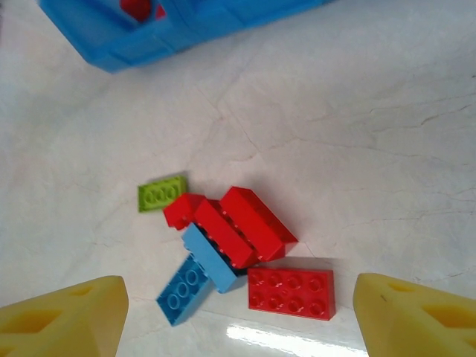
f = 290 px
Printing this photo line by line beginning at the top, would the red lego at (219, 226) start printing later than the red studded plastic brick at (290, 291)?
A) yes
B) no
B) no
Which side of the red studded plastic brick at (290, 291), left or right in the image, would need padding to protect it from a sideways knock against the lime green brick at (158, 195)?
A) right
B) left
B) left
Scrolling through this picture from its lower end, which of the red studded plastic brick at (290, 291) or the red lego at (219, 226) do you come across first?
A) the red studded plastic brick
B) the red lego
A) the red studded plastic brick
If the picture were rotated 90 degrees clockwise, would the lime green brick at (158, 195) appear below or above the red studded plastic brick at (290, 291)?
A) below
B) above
B) above
